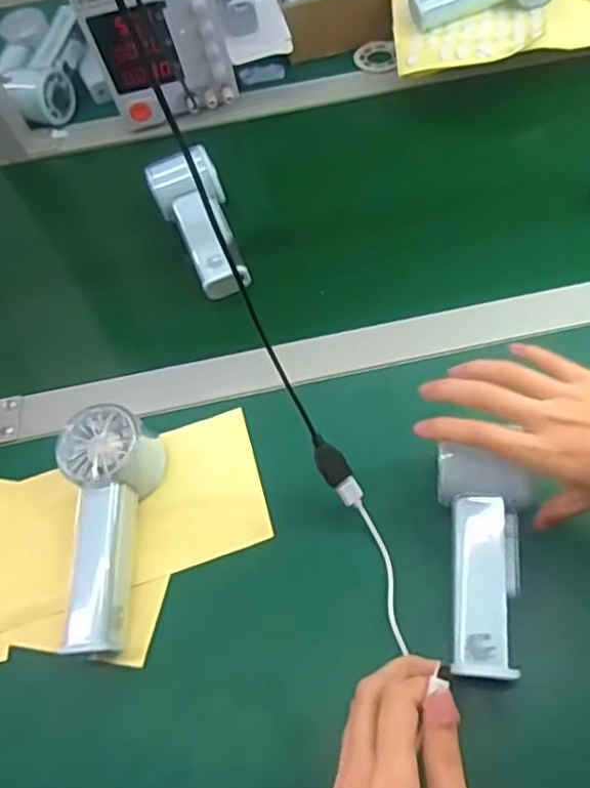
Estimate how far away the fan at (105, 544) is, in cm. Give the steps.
Edges: (110, 404), (110, 658)
Real size ≈ 17.0 cm
Size in the image = 658 - 404 = 254 px
Focal length ≈ 650 px
Distance = focal length × real size / size in the image = 650 × 17.0 / 254 = 43.5 cm
